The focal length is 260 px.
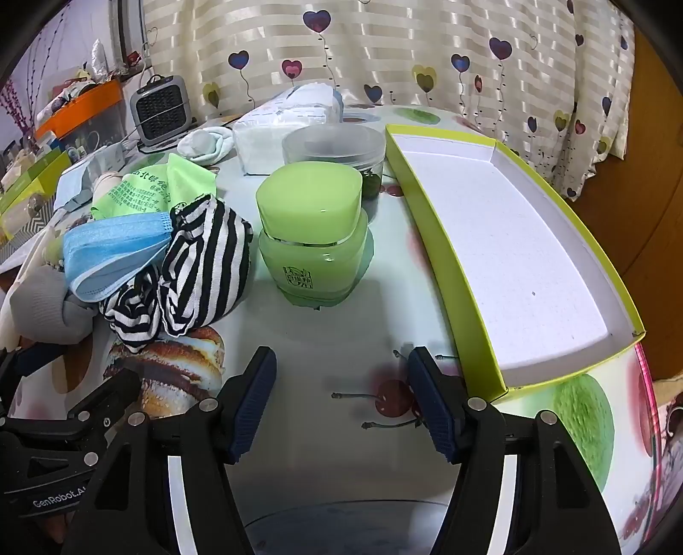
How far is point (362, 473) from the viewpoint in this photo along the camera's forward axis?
91mm

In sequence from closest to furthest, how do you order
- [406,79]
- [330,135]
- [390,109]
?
[330,135]
[390,109]
[406,79]

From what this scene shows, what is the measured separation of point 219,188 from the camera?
0.738 ft

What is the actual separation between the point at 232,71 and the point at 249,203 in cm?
46.4

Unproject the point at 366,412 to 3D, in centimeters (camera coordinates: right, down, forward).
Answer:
(1.2, 5.7, 10.9)

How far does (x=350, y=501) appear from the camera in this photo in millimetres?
83

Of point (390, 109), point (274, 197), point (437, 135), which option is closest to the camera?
point (274, 197)

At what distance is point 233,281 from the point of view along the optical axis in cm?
13.3

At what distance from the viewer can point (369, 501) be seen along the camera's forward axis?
0.082 m

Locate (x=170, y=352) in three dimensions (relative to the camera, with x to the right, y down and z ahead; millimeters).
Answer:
(-96, 37, 123)

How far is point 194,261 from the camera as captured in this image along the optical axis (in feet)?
0.400

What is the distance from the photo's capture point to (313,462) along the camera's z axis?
9.4 cm

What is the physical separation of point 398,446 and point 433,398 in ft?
0.120

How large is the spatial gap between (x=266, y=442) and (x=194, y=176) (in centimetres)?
20.2

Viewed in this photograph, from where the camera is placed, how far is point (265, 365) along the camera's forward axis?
10.0cm

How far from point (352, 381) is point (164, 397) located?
100 mm

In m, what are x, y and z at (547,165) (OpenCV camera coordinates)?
(0.690, -0.402, 0.598)

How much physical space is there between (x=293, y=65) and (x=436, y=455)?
66.3 cm

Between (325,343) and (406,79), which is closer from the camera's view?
(325,343)

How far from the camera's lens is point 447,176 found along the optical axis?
0.776 ft

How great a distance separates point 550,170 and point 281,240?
975 millimetres

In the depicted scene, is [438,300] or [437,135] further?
[437,135]
